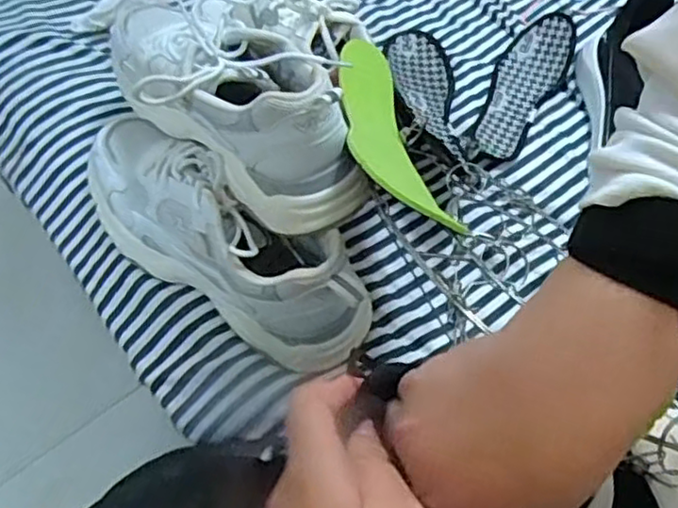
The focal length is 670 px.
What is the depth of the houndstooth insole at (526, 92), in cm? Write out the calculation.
Edge pixels: (569, 16), (478, 151)
Physical size across the view ≈ 17.7 cm
Size in the image = √((569 - 478)² + (151 - 16)²) = 163 px
Depth = focal length × physical size / size in the image = 670 × 17.7 / 163 = 72.8 cm
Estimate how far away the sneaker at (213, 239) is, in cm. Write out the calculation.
Edge pixels: (90, 153), (366, 337)
Physical size across the view ≈ 26.9 cm
Size in the image = √((366 - 90)² + (337 - 153)²) = 332 px
Depth = focal length × physical size / size in the image = 670 × 26.9 / 332 = 54.3 cm
